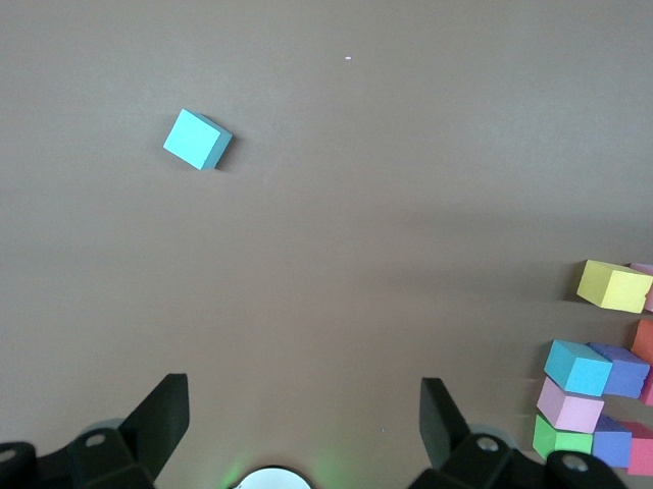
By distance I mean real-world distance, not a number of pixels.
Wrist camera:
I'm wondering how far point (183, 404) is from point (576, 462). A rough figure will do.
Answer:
It's about 126 millimeters.
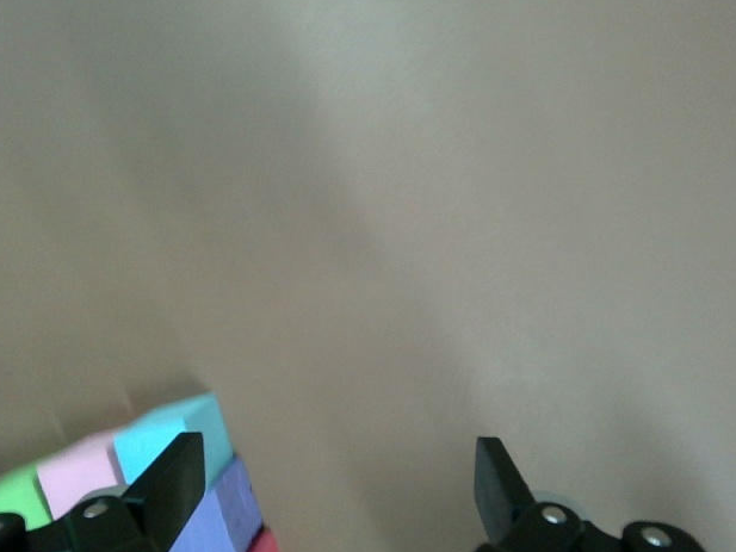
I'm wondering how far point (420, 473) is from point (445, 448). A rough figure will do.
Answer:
It's about 30 millimeters.
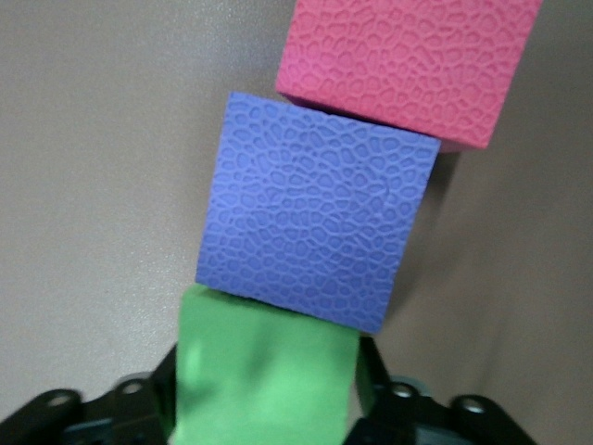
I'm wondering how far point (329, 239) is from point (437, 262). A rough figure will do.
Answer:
It's about 91 millimeters.
